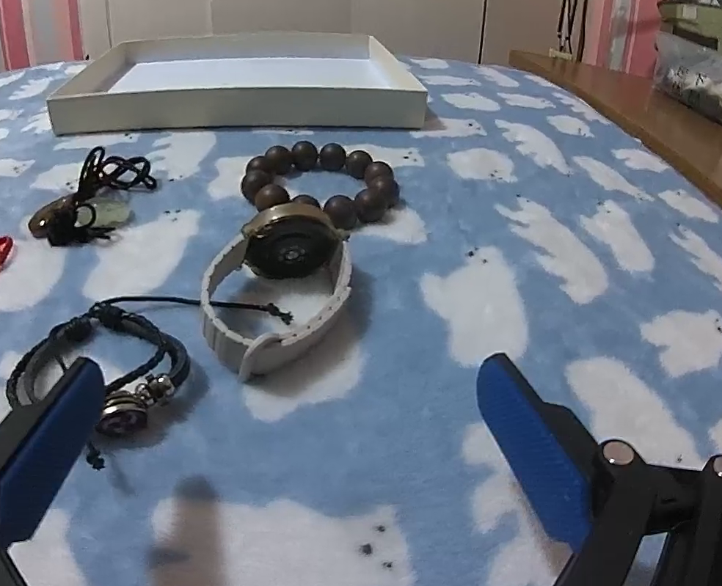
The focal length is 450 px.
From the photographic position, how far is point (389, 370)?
0.178 metres

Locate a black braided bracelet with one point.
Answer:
[119, 367]

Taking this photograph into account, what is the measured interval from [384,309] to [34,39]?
2.159 metres

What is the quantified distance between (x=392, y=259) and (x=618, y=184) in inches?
9.37

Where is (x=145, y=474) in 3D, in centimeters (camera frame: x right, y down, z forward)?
(-6.7, 6.3, 12.8)

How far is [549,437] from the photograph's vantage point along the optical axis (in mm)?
83

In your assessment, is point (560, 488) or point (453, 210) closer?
point (560, 488)

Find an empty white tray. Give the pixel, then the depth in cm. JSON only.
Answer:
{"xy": [236, 103], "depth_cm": 32.7}

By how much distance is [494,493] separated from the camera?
141mm

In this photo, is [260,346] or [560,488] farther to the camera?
[260,346]

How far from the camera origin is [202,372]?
165 millimetres

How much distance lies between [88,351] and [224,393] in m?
0.061

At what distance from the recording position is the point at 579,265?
243mm

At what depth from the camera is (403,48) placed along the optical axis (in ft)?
3.921

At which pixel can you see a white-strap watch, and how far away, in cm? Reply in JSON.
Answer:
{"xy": [280, 287], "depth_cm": 20.6}

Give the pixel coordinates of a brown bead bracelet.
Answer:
[324, 184]

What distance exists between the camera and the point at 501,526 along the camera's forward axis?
0.132 meters

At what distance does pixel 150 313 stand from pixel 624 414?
0.211 metres

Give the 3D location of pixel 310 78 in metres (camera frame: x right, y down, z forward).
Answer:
(-0.052, -0.236, 0.458)

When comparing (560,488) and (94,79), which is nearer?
(560,488)

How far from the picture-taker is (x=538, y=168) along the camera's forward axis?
333 mm
